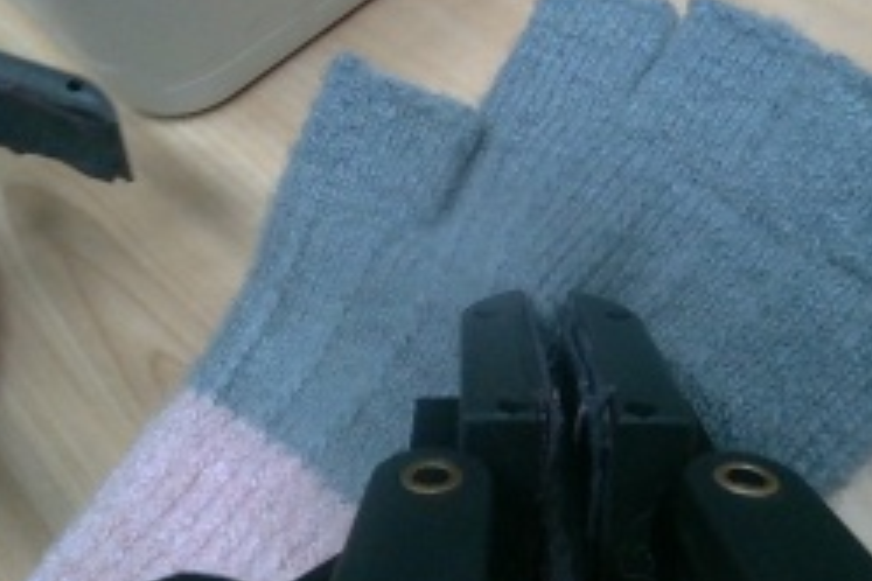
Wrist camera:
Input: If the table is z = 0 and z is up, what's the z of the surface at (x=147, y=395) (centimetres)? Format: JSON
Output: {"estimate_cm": 0.0}
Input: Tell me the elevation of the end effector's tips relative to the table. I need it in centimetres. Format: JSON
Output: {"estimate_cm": 8.1}
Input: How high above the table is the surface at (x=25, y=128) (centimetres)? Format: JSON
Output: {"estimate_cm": 6.6}
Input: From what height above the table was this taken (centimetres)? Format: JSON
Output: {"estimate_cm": 18.4}
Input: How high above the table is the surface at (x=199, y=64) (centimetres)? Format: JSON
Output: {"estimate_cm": 2.0}
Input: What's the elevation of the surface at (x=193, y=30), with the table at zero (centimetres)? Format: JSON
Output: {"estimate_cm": 3.3}
